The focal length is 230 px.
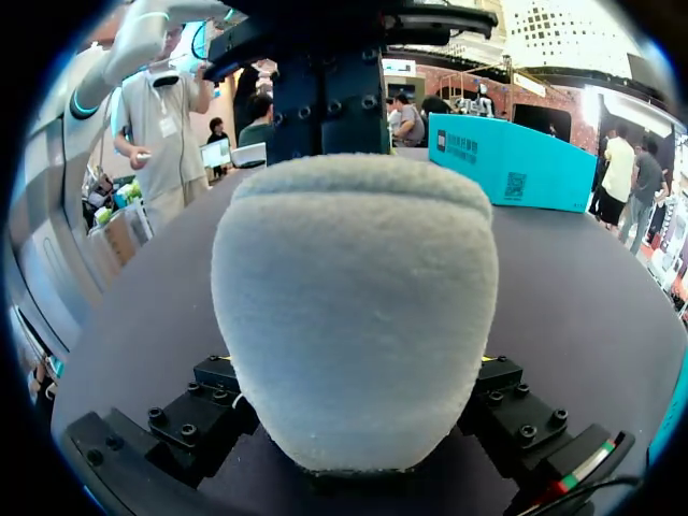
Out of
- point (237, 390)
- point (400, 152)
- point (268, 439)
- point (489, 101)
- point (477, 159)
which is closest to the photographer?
point (237, 390)

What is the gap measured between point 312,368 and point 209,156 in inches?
113.98

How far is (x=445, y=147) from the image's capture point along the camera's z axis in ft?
1.506

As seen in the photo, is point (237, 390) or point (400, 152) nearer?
point (237, 390)

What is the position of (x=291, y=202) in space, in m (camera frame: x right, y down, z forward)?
(-0.014, -0.013, 0.044)

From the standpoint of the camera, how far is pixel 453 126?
1.303ft

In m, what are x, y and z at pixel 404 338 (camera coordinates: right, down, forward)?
(0.009, 0.015, 0.044)

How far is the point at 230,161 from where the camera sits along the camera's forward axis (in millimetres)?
2081

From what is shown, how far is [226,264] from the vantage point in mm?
44

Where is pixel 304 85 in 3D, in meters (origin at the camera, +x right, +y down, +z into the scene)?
(-0.022, -0.073, 0.069)

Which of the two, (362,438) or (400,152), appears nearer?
(362,438)

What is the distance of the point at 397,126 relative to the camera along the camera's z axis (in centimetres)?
227.8

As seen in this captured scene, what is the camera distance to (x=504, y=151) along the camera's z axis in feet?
0.850

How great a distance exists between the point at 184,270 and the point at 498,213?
0.440m

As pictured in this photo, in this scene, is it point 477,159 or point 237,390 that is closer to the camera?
point 237,390

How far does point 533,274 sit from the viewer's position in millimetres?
180

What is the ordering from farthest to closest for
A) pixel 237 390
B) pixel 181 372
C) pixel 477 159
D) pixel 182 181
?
pixel 182 181 > pixel 477 159 > pixel 181 372 > pixel 237 390

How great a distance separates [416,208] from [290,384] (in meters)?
0.048

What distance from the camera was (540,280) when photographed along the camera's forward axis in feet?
0.565

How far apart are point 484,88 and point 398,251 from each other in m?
4.869

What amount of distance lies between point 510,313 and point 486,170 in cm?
27.8

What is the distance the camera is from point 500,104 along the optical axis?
13.359 ft

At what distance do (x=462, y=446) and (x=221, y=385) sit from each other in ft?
0.387
